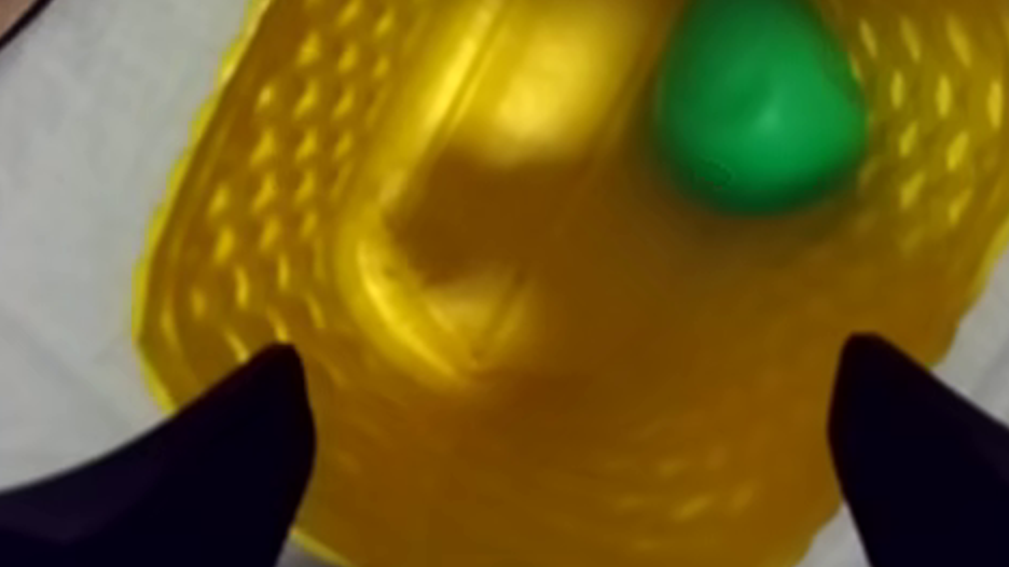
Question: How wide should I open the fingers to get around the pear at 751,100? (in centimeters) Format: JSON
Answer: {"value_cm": 6.4}

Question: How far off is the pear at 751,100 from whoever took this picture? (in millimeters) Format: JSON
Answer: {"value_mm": 236}

